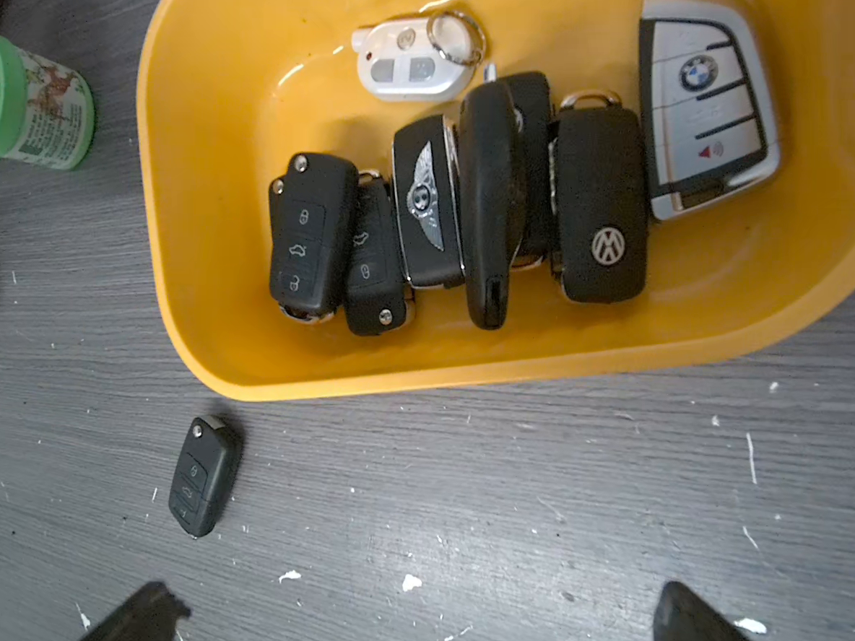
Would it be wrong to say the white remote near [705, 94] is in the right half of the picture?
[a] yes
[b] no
[b] no
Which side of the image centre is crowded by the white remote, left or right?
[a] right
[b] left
[a] right
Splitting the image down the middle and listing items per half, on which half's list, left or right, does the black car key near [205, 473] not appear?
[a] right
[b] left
[a] right
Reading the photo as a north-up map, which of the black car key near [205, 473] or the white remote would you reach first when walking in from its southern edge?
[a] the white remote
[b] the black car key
[b] the black car key
